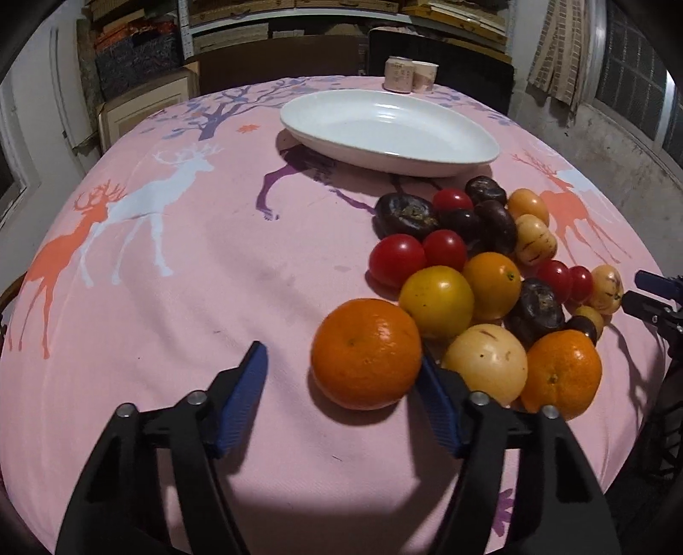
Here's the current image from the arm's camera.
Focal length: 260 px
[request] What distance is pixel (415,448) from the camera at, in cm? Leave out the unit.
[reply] 9
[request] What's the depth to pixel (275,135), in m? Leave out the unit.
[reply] 0.28
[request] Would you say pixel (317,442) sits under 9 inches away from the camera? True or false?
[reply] true
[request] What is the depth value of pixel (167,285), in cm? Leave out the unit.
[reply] 14
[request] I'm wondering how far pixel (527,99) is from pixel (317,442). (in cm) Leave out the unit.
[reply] 202
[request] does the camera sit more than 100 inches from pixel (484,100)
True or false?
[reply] false
